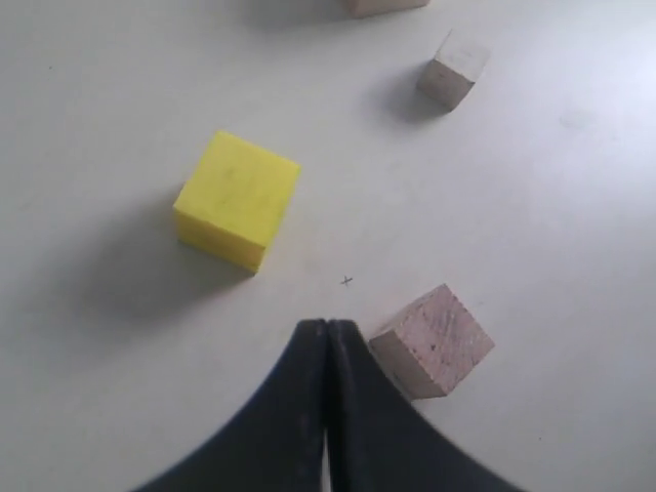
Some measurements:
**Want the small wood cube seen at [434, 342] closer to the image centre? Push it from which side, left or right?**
right

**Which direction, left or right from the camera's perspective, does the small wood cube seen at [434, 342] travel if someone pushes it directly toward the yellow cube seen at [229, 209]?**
left

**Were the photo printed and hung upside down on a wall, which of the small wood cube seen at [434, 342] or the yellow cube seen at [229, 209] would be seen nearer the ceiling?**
the small wood cube

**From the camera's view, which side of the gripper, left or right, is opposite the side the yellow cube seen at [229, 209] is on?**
right

